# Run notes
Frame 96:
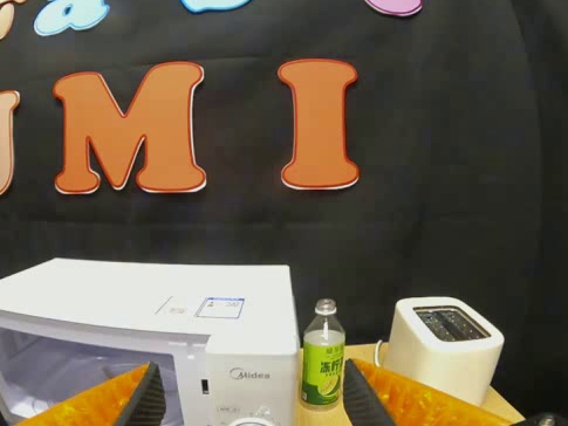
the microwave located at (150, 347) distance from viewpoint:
32 centimetres.
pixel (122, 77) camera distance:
70 centimetres.
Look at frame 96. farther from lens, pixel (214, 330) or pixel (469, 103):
Pixel (469, 103).
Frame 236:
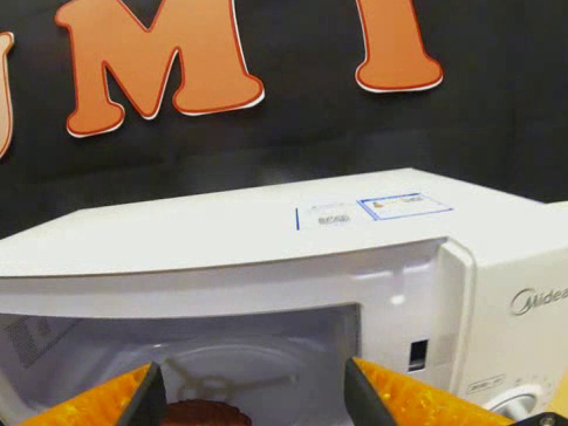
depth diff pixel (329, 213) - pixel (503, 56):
-29 centimetres.
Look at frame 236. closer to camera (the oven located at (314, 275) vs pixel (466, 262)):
Pixel (466, 262).
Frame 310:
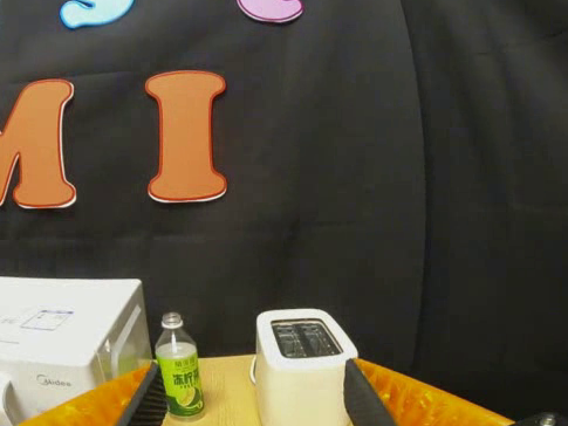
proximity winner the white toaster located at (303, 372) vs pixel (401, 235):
The white toaster located at (303, 372).
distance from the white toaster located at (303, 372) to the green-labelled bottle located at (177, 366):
18 centimetres.
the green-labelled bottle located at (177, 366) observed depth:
46 centimetres.
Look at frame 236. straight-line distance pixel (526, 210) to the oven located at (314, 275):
13 centimetres.
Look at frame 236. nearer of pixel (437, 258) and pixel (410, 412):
Pixel (410, 412).
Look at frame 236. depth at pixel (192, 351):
40 centimetres.
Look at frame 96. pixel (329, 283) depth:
75 centimetres.
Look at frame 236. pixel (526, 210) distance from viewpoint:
18 centimetres.
